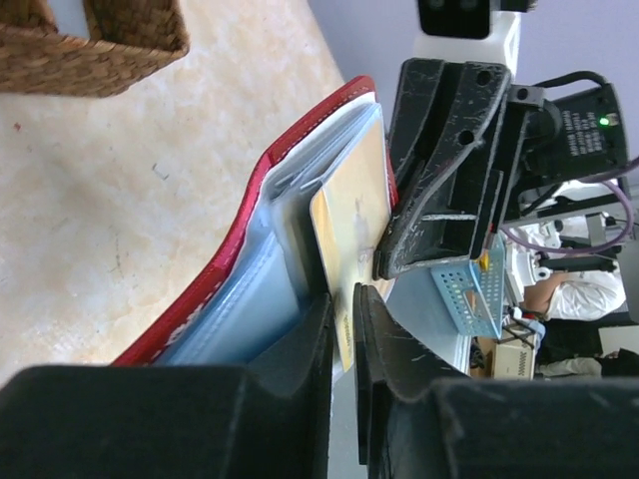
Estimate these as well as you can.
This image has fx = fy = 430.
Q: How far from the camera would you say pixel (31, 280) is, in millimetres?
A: Close to 266 millimetres.
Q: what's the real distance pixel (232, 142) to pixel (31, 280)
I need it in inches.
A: Looks like 8.9 inches.
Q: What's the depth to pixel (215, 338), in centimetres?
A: Around 9.6 centimetres.
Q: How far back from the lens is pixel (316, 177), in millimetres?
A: I'd estimate 122 millimetres.
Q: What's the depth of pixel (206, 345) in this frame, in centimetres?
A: Estimated at 9.5 centimetres.
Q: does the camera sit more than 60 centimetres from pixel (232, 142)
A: No
